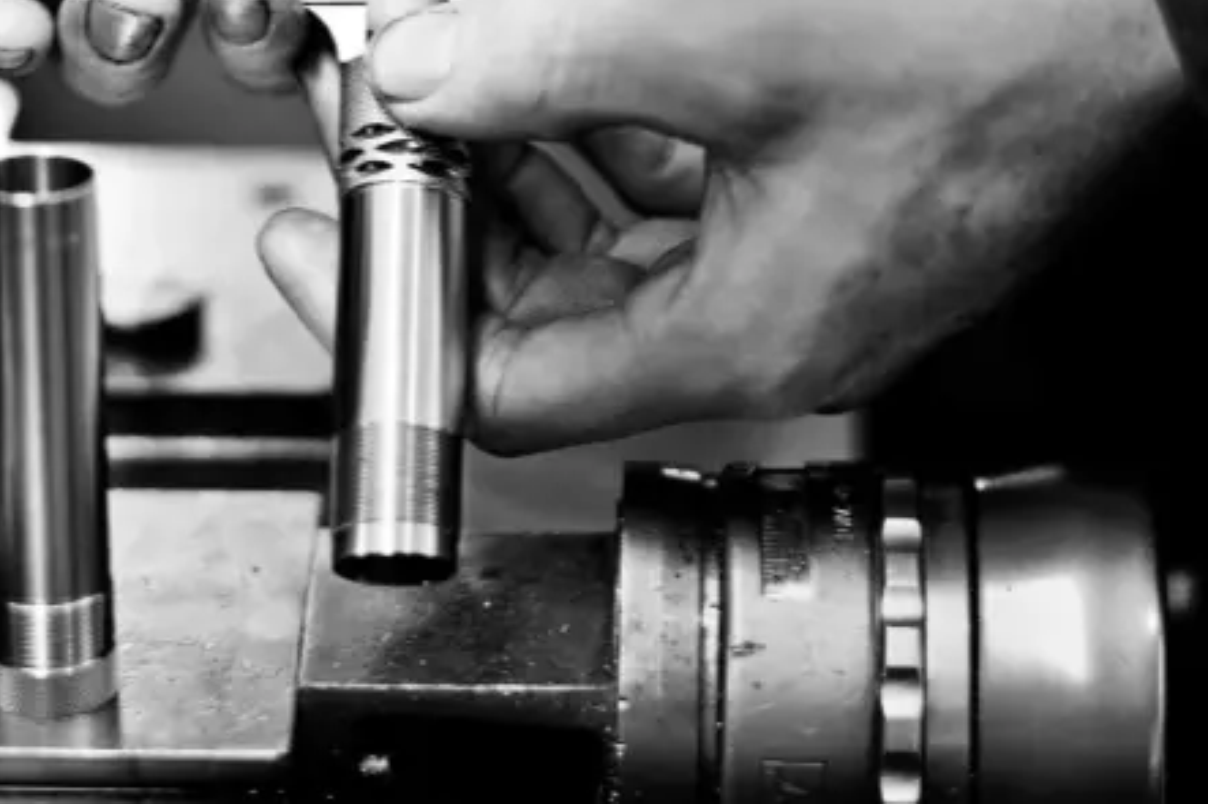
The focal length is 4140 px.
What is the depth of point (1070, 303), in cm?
89.1
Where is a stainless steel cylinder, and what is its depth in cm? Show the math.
Location: (42, 440)
Endpoints: (31, 156), (47, 718)
Size in pixels = sqrt((47 - 31)^2 + (718 - 156)^2) = 562 px
Real size: about 9.4 cm
Distance from the camera = focal length * real size / size in pixels = 4140 * 9.4 / 562 = 69.2 cm
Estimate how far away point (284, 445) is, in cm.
81.4
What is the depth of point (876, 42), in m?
0.721
